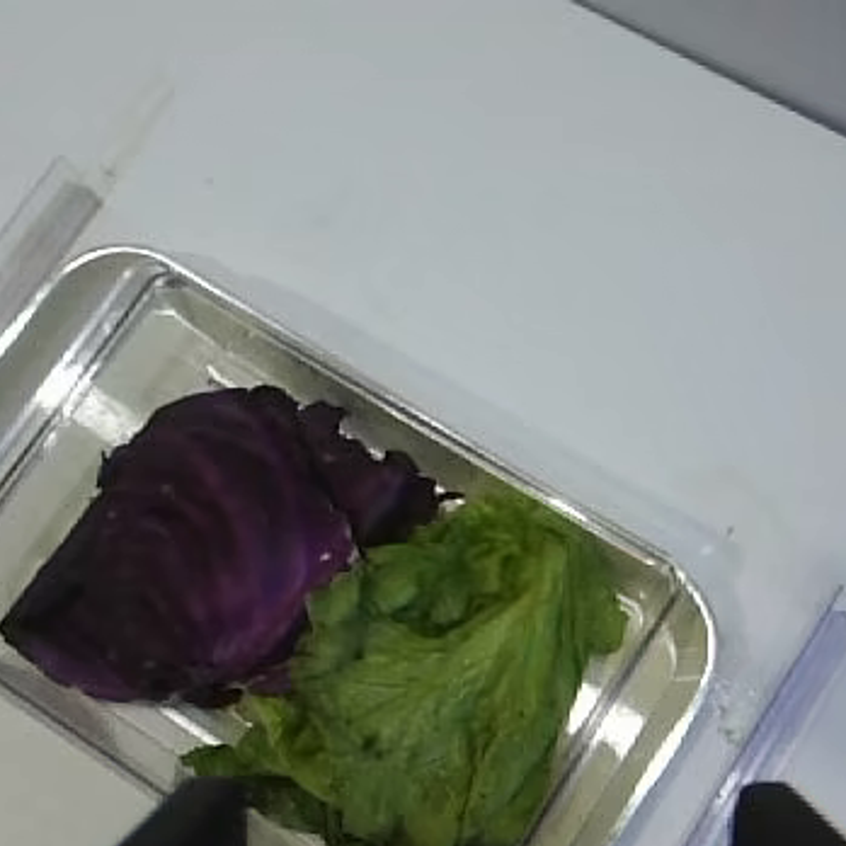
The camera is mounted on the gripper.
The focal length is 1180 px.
Looking at the picture, what's the actual width of the purple cabbage @ (238, 498)?
(a) 7.6 inches
(b) 4.7 inches
b

